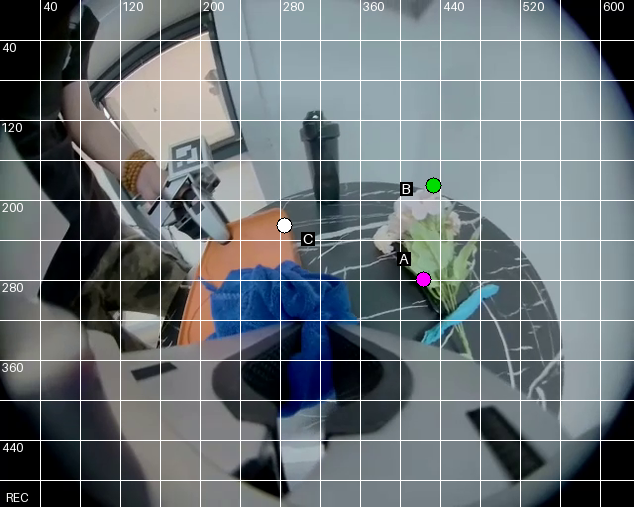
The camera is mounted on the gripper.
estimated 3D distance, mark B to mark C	23.5cm
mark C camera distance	23.9cm
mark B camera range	17.3cm
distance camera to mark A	17.3cm
